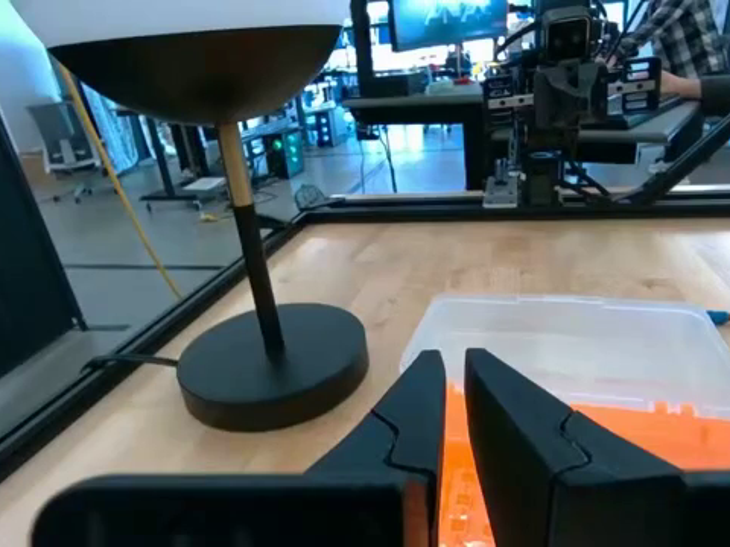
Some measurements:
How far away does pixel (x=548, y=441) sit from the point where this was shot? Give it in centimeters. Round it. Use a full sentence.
Seen from the camera, pixel (x=548, y=441) lies at a depth of 6 cm.

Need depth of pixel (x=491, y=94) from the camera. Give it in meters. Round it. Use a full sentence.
The camera sees pixel (x=491, y=94) at a depth of 0.54 m.

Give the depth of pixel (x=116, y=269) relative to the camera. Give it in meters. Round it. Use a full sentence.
Pixel (x=116, y=269) lies at roughly 3.36 m from the camera.

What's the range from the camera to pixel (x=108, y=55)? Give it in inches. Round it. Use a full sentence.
The z-distance from the camera to pixel (x=108, y=55) is 10 in.

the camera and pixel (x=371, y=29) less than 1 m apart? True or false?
false

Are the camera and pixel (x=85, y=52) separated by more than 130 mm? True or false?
true

